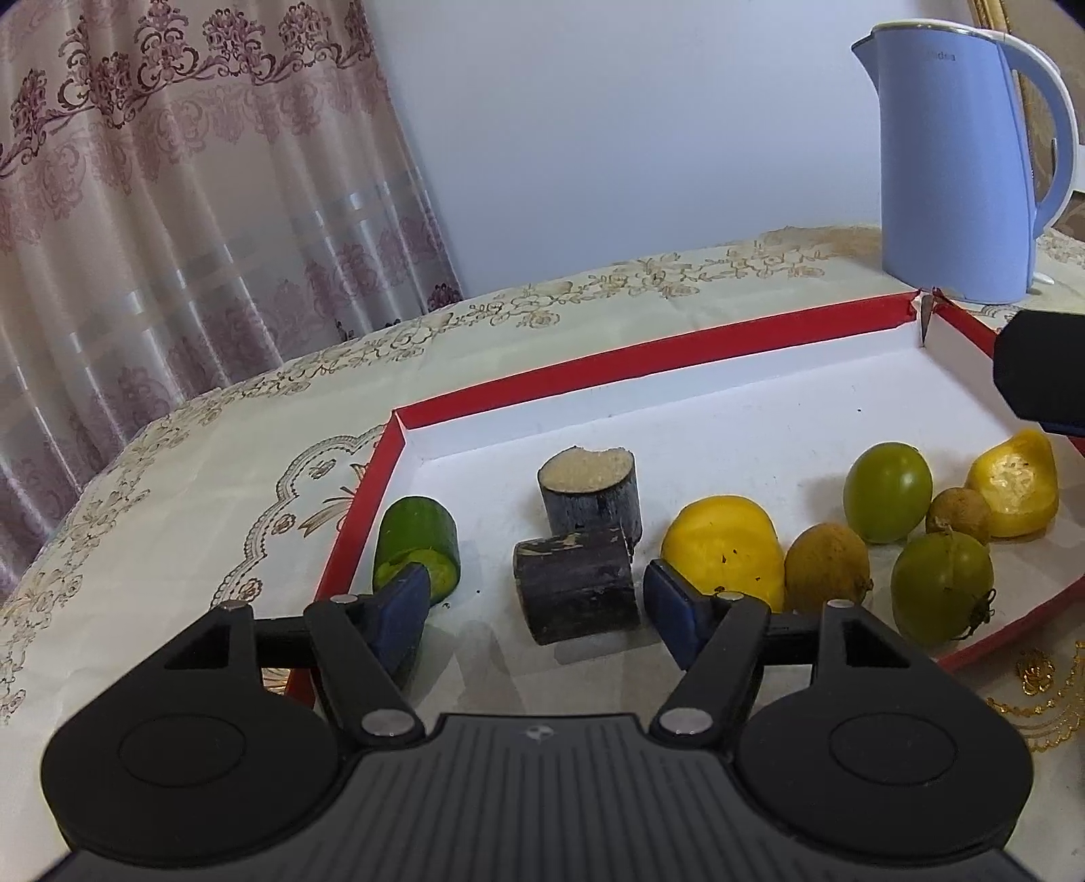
### If I pad the canvas so the round fruit @ (887, 488) ends up centred, which side needs no padding, right or left?
Left

### To remove the round fruit @ (887, 488) from the shot by discarding one half, left or right, which half goes?
Right

### A pointer held at the dark cylindrical chunk @ (574, 580) should indicate the blue electric kettle @ (936, 243). Which way in the image does it aim horizontally, left or right?
Right

### If one person said the dark cylindrical chunk @ (574, 580) is left of the blue electric kettle @ (936, 243) and another said the blue electric kettle @ (936, 243) is left of the dark cylindrical chunk @ (574, 580), which claim would be wrong, the second claim or the first claim?
The second claim

